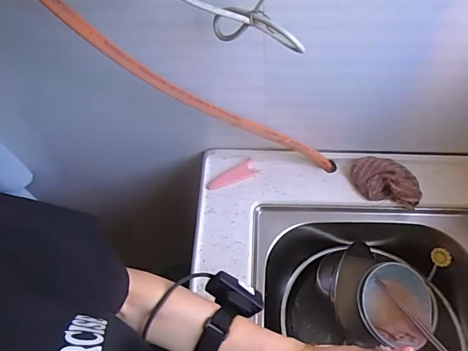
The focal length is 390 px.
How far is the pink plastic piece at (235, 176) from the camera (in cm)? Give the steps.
Endpoints: (206, 188), (252, 162)
Real span ≈ 9.7 cm
Apparent span = √((252 - 206)² + (188 - 162)²) = 53 px
Depth = focal length × real span / apparent span = 390 × 9.7 / 53 = 71.4 cm
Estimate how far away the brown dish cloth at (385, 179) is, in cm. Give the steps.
Endpoints: (349, 176), (421, 189)
Real span ≈ 12.6 cm
Apparent span = √((421 - 349)² + (189 - 176)²) = 73 px
Depth = focal length × real span / apparent span = 390 × 12.6 / 73 = 67.3 cm
